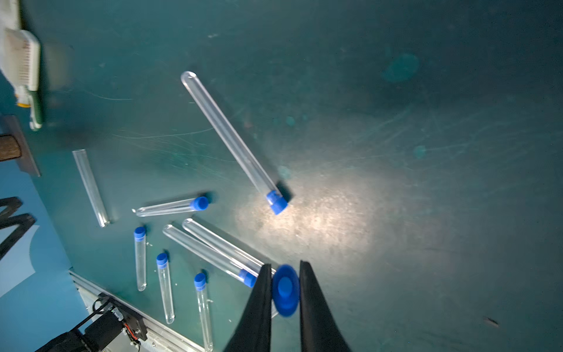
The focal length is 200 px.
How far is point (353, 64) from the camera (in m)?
0.14
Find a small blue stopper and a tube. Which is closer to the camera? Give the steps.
Small blue stopper: at (200, 203), depth ~ 24.1 cm
Tube: at (255, 171), depth ~ 19.8 cm
Comparison: 19.8 < 24.1
Closer to the camera: tube
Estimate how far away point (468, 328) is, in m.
0.16
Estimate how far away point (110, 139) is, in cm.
31.0
